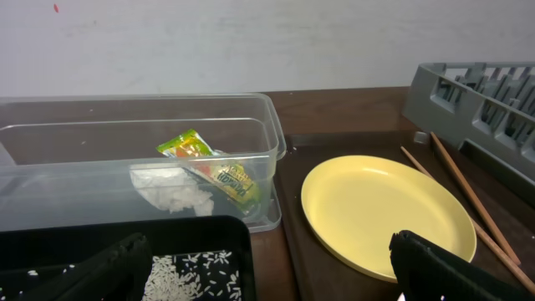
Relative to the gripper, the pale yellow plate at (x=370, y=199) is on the right.
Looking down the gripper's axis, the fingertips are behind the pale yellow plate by 20.5 cm.
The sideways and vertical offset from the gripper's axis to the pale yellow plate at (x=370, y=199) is 12.6 cm right and 12.9 cm down.
